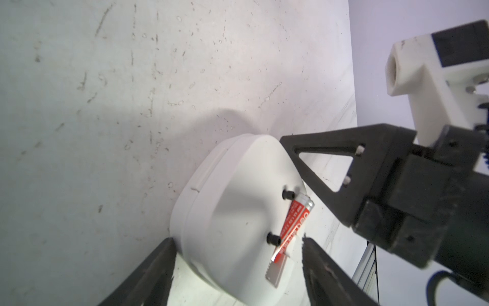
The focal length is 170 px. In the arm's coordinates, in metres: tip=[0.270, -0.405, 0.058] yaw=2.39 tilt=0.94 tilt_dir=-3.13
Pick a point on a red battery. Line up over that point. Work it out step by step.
Red battery: at (303, 205)
Where the gripper would land: (238, 247)
Error right in the image ~ 0.062 m
Error up in the image ~ 0.014 m
Image right, in the arm's axes = (cos(yaw), sin(yaw)) = (cos(2.39), sin(2.39)) = (-0.731, 0.683)
Image up, in the arm's axes = (-sin(yaw), cos(yaw)) = (-0.683, -0.731)
Move = error right * image right + error up * image up = 0.062 * (-0.731, 0.683) + 0.014 * (-0.683, -0.731) = (-0.055, 0.032) m
Target = tip + move = (0.270, -0.405) + (-0.055, 0.032) = (0.215, -0.373) m
Length of the move = sqrt((-0.055)**2 + 0.032**2) = 0.064 m
Already lined up (within 0.02 m)? 0.064 >= 0.02, so no
